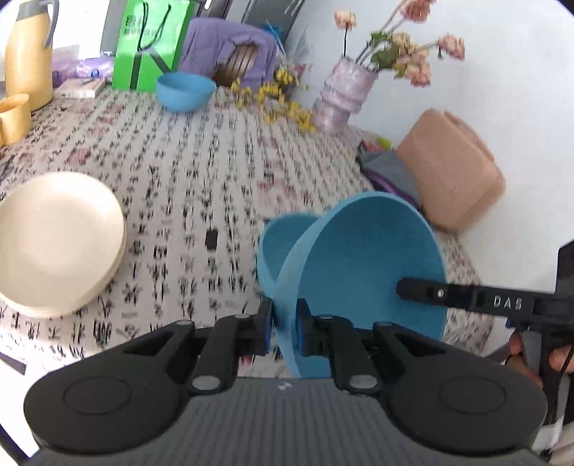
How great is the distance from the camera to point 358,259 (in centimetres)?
20.1

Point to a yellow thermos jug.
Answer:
(29, 54)

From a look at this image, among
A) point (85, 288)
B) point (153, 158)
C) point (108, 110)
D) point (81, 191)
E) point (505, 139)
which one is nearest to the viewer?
point (85, 288)

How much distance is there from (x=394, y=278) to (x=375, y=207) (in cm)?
6.7

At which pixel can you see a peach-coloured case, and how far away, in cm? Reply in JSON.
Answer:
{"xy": [452, 169], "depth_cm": 56.3}

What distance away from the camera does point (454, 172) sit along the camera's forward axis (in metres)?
0.558

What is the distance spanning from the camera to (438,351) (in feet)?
0.227

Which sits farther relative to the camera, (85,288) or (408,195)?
(408,195)

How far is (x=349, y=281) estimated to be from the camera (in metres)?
0.201

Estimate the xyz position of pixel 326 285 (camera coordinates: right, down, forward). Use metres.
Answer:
(0.029, 0.034, 0.193)

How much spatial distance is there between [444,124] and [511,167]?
0.225 metres

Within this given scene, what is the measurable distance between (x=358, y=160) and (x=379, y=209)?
0.556 metres

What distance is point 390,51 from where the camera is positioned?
554mm

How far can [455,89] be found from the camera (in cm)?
67.5

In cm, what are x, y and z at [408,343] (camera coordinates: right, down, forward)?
(4.2, 3.6, 8.0)

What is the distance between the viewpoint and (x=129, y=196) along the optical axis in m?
0.345

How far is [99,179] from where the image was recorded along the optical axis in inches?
13.44

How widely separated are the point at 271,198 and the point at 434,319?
0.341 m

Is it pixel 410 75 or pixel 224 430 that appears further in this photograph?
pixel 410 75

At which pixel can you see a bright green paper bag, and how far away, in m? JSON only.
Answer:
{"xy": [151, 43], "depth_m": 0.480}
